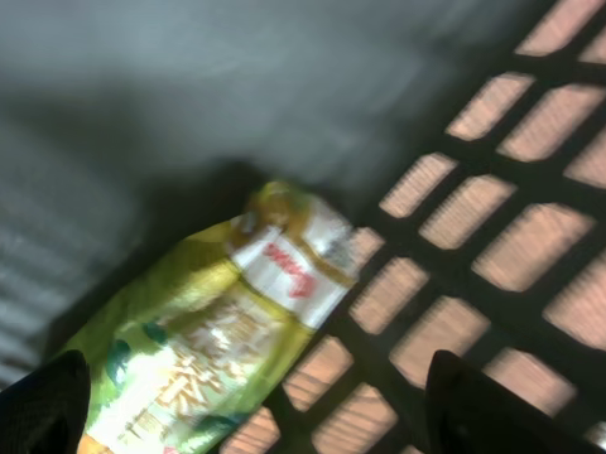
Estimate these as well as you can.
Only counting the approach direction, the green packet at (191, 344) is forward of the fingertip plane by 2.7 cm.
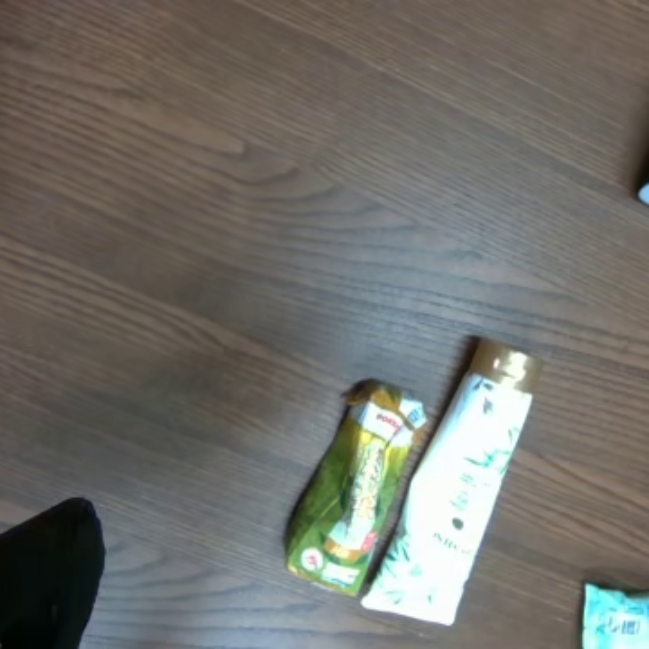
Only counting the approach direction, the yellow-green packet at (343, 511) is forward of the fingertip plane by 21.7 cm.
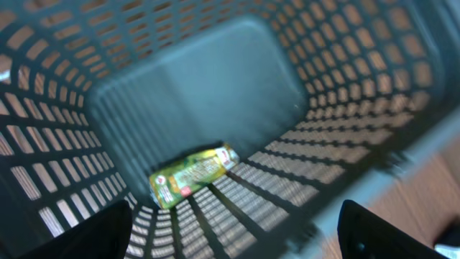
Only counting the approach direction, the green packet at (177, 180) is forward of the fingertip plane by 19.9 cm.
